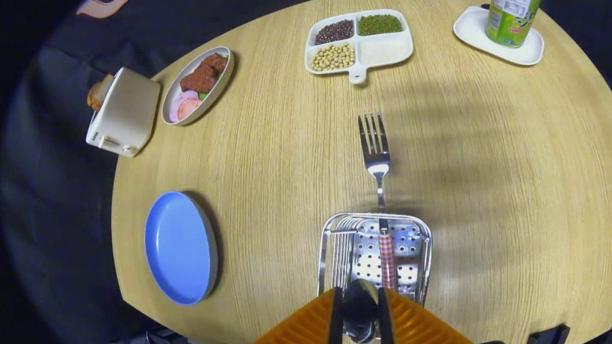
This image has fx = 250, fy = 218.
Query: Along the camera's depth axis, how much farther is the white tray at pixel (x=470, y=28) than the bench at pixel (x=511, y=212)? Measure in cm.
Result: 6.3 centimeters
Query: Point (x=514, y=241): less than 10 centimeters from camera? (yes/no)
Result: No
Query: Judge whether the blue plate at pixel (x=180, y=246) lies more than 54 centimeters away from the camera. (yes/no)
Result: No
Query: how far apart the bench at pixel (x=511, y=212) and point (x=521, y=89)
Measure in cm.
Result: 17.3 centimeters
Query: I'm trying to tell which is farther from the camera, point (x=275, y=59) or point (x=440, y=196).
Result: Point (x=275, y=59)
Query: Relative to the camera, is the fork at pixel (x=378, y=166) farther off than point (x=324, y=96)? (yes/no)
Result: No
Query: depth of point (x=521, y=89)
Measure in cm.
Result: 19.3 centimeters
